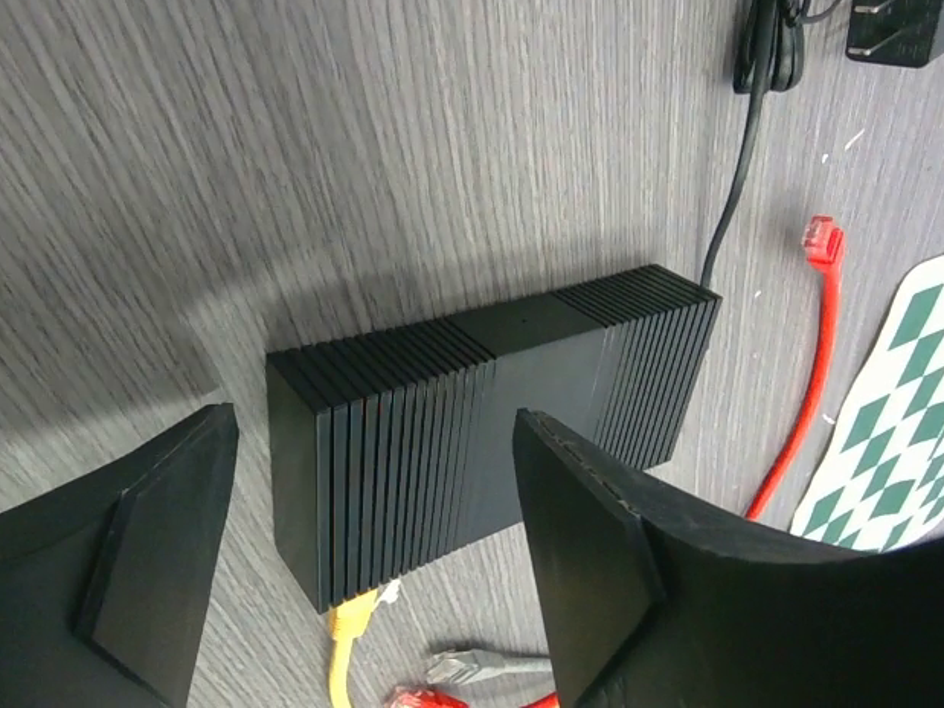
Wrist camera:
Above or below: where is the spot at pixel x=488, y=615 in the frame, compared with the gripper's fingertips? Below
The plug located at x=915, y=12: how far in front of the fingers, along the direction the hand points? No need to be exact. About 12 centimeters
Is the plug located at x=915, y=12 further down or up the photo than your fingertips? Up
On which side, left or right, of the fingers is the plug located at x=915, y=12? Right
